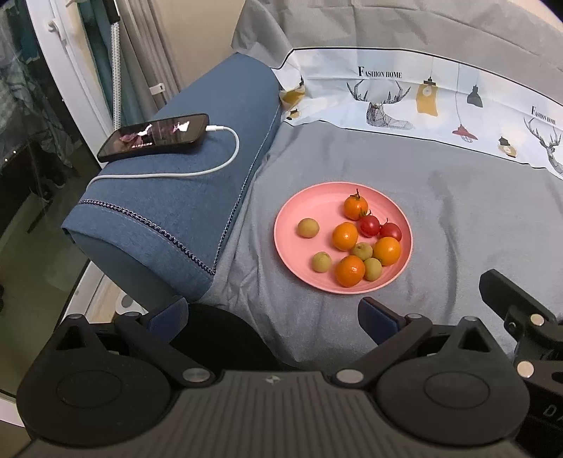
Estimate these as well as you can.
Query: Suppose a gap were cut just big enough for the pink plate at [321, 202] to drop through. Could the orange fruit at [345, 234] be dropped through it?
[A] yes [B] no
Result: [A]
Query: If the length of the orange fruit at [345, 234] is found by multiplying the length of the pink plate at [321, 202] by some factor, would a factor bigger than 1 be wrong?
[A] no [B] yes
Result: [B]
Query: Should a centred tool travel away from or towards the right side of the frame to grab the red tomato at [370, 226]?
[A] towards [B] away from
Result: [A]
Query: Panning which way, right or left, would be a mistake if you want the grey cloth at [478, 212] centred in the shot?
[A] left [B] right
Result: [A]
